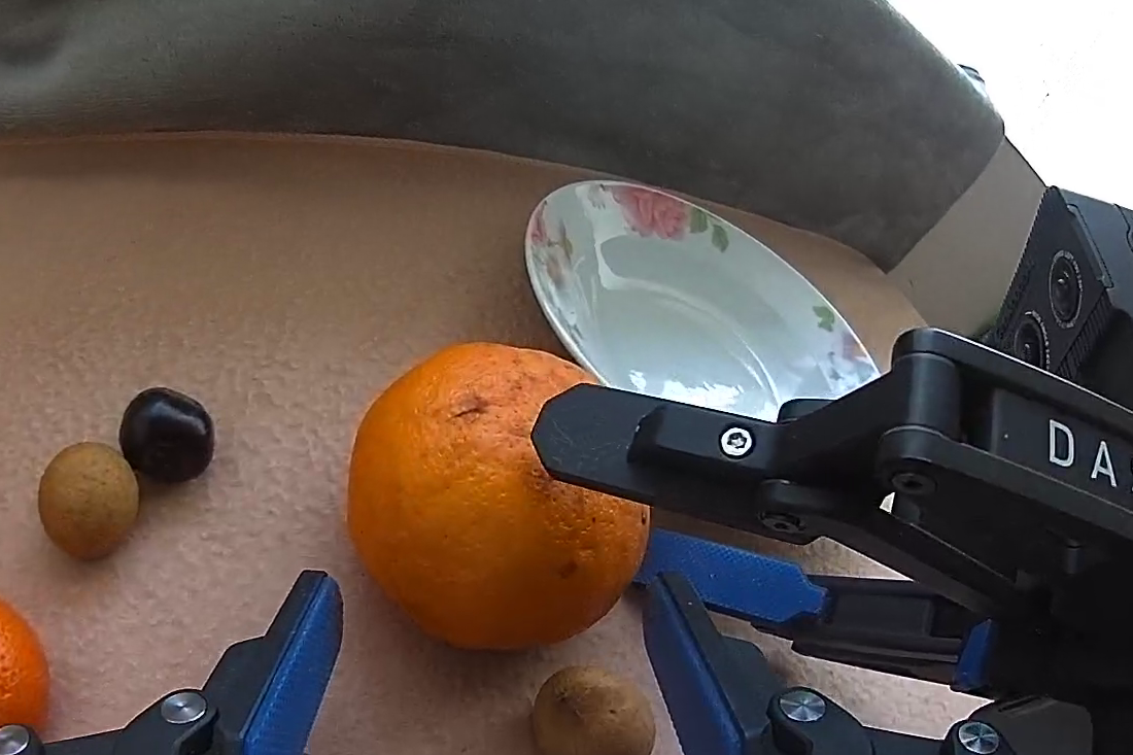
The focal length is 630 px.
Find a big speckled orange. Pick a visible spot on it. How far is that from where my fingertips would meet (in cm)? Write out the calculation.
Where the fingertips would meet: pixel (494, 584), depth ≈ 13.1 cm
Big speckled orange: pixel (487, 499), depth ≈ 11.8 cm
Ahead = object depth − fingertip depth = 11.8 − 13.1 = -1.3 cm
Right of the fingertips ≈ -0.1 cm
Down from the fingertips ≈ -2.0 cm
Total distance = √(ahead² + right² + down²) = √((-1.3)² + (-0.1)² + (-2.0)²) = 2.4 cm
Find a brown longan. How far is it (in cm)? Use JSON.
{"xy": [593, 725], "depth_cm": 12.5}
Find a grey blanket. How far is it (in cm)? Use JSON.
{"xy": [301, 24], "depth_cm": 18.7}
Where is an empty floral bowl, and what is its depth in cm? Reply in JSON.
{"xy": [714, 321], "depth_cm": 28.1}
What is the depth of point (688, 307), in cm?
27.9
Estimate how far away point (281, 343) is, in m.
0.186
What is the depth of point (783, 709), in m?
0.072
